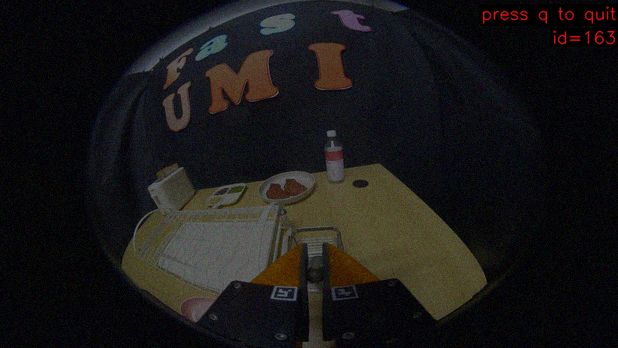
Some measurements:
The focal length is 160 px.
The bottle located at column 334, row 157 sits 45.8 cm from the camera.
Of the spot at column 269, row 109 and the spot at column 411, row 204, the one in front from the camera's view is the spot at column 411, row 204.
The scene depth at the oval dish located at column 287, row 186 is 50.5 cm.
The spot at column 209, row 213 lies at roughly 34.0 cm from the camera.
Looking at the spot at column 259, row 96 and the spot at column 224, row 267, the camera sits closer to the spot at column 224, row 267.
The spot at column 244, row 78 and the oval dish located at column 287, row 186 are 55.1 cm apart.
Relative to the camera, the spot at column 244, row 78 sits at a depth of 47.8 cm.
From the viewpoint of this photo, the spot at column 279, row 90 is 51.3 cm away.
